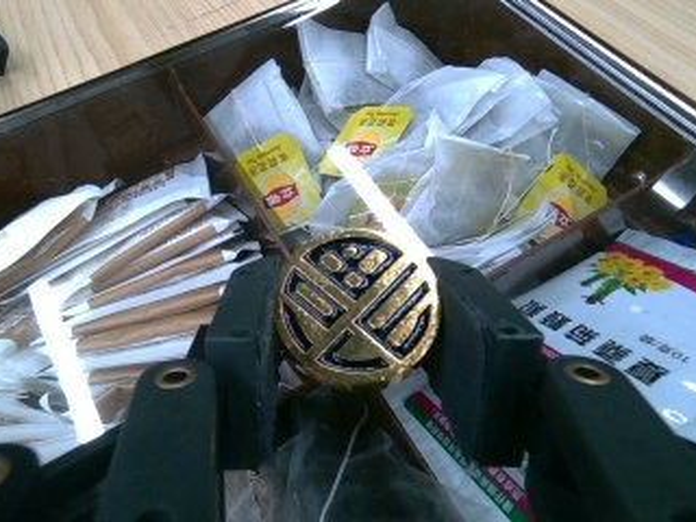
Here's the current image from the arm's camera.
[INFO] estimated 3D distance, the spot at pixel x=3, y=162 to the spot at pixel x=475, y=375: 6.6 in
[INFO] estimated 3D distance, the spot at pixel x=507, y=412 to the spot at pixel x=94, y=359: 4.0 in
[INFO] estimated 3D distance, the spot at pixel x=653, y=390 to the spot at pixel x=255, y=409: 3.9 in
